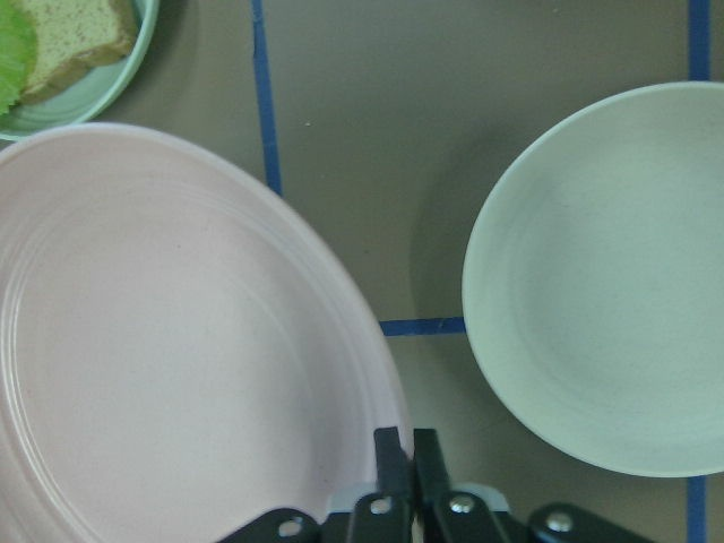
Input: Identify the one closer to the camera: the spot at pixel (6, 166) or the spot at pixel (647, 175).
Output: The spot at pixel (6, 166).
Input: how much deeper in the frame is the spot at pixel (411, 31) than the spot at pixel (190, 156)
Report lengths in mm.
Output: 143 mm.
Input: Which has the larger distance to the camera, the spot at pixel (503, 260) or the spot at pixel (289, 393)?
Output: The spot at pixel (503, 260).
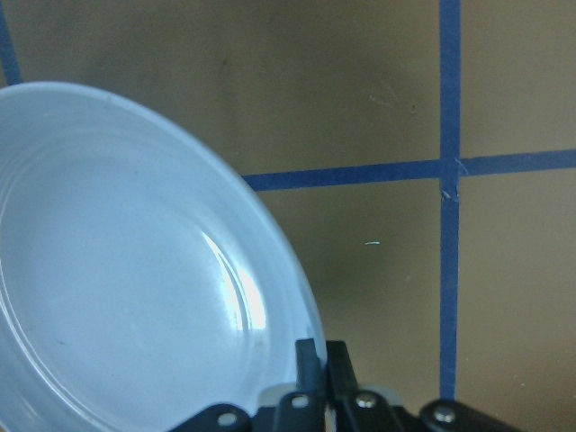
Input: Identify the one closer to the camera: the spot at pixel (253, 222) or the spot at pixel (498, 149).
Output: The spot at pixel (253, 222).
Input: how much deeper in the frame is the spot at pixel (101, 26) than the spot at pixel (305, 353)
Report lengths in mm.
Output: 77 mm.
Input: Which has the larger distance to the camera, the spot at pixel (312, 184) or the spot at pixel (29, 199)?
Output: The spot at pixel (312, 184).
